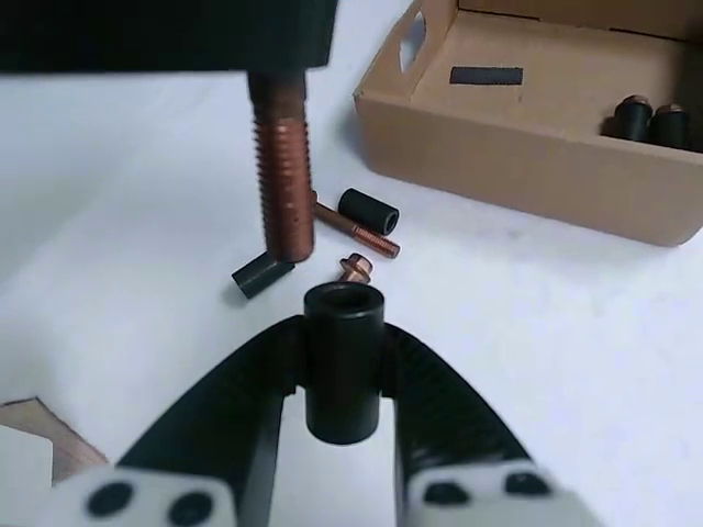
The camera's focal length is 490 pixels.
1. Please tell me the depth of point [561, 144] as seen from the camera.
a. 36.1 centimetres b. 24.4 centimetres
b
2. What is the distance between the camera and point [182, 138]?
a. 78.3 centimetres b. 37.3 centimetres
b
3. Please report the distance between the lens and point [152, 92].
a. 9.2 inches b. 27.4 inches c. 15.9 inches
c
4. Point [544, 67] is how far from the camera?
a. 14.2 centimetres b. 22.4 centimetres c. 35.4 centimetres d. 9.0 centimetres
c
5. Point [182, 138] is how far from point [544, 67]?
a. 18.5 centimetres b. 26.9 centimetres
b
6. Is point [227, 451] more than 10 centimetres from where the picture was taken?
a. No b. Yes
a
